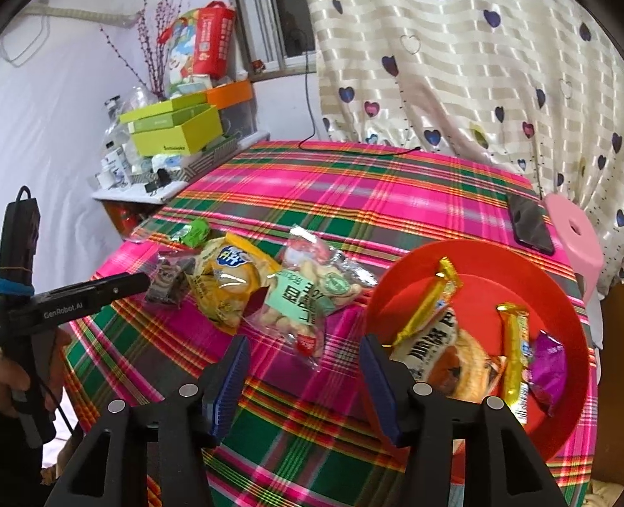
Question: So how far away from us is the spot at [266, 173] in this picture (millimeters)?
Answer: 527 millimeters, roughly.

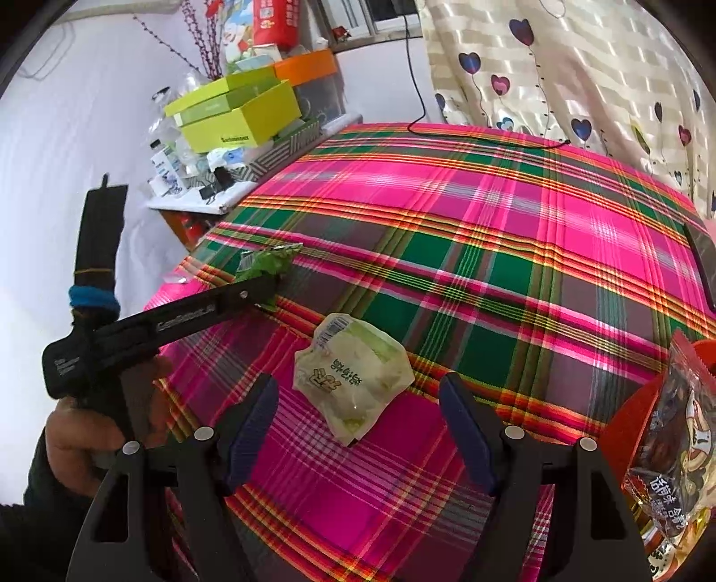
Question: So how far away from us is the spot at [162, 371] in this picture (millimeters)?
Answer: 149 millimeters, roughly.

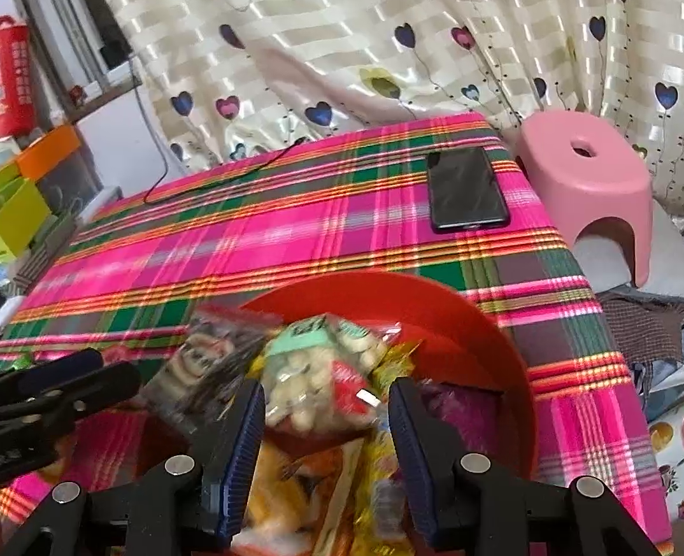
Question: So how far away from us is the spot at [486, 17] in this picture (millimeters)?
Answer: 542 millimeters, roughly.

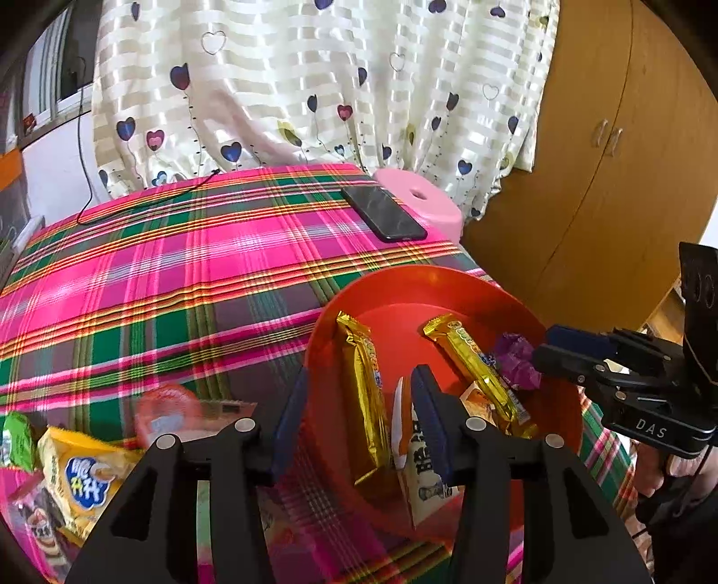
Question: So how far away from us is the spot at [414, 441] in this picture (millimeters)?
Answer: 131 millimeters, roughly.

